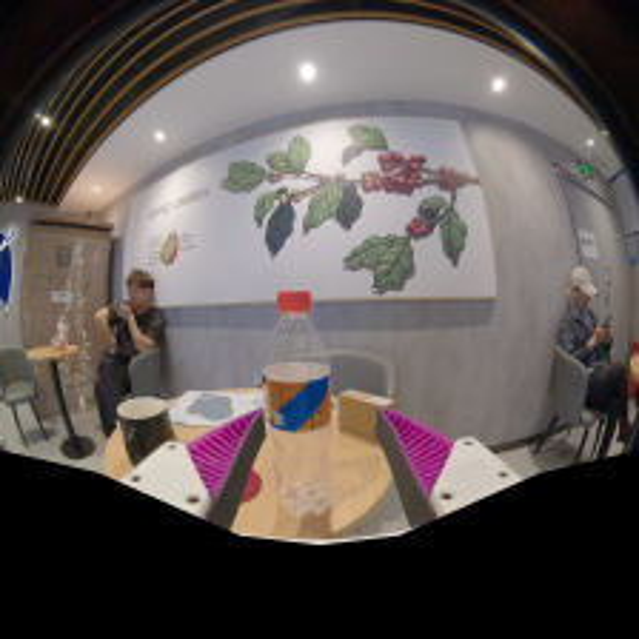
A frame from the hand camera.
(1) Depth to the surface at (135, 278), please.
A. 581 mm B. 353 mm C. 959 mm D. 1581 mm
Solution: D.
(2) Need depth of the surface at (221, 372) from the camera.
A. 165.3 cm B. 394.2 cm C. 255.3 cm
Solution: A.
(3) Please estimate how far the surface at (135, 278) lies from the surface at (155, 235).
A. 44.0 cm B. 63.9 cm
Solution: A.
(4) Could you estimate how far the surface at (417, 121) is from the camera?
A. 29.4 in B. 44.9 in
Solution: B.
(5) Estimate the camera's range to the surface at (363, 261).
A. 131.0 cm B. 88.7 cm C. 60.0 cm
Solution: A.
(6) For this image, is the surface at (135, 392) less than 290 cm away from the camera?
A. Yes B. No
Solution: A.
